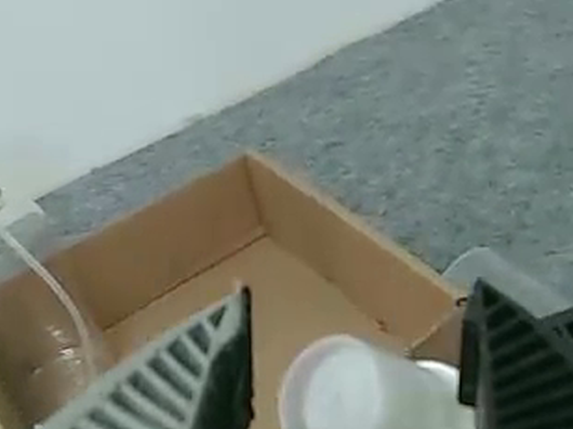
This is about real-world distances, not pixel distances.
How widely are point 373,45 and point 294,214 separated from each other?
9.33 inches

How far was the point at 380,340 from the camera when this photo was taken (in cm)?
35.1

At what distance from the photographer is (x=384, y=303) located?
0.344 m

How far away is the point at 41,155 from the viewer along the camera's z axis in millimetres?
513

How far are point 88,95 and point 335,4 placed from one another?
0.180 meters

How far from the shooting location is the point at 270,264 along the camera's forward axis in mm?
407

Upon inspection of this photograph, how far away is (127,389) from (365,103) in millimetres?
432

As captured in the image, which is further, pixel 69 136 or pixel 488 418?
pixel 69 136

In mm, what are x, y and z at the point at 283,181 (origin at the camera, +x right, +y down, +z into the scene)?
(-1, -15, 375)

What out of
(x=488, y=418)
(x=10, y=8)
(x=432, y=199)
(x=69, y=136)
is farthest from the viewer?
(x=69, y=136)

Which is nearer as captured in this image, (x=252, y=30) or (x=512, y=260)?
(x=512, y=260)

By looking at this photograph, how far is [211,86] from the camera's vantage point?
1.797ft

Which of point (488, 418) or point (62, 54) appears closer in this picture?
point (488, 418)

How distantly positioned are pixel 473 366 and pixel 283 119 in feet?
1.391

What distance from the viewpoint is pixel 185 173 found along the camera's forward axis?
1.644 ft

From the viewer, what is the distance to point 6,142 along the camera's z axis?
49.9 cm

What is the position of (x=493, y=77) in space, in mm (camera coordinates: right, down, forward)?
(128, -85, 506)

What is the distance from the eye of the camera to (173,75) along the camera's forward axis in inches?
20.95

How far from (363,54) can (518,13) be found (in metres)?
0.111

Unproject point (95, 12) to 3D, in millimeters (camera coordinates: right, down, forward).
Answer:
(-111, -118, 491)

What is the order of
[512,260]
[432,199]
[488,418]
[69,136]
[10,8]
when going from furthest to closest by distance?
[69,136] → [10,8] → [432,199] → [512,260] → [488,418]

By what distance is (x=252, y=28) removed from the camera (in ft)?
1.790

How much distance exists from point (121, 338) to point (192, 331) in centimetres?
28.8
